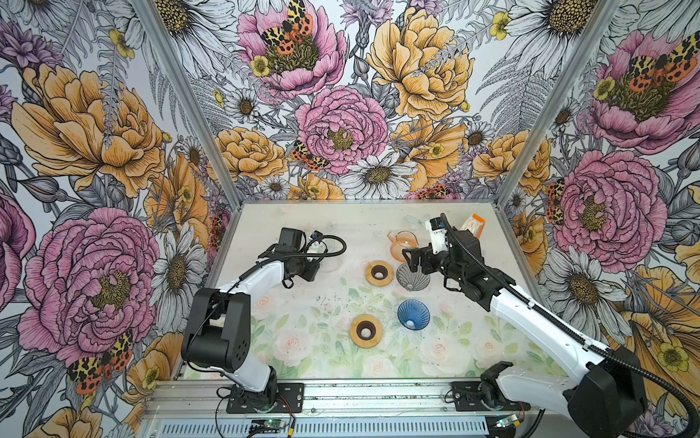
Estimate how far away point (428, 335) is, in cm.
86.6
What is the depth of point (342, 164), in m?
1.13
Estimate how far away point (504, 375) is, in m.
0.64
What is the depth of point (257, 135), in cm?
102.8
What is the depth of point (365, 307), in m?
0.93
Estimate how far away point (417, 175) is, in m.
1.17
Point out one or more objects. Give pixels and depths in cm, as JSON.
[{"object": "blue ribbed dripper", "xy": [413, 315], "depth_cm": 88.3}]
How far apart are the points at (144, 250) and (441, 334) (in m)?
0.88
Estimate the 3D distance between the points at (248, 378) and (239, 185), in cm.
86.0
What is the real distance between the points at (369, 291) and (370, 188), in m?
0.48
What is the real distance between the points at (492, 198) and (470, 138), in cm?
36.8
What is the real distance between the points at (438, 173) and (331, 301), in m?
0.68
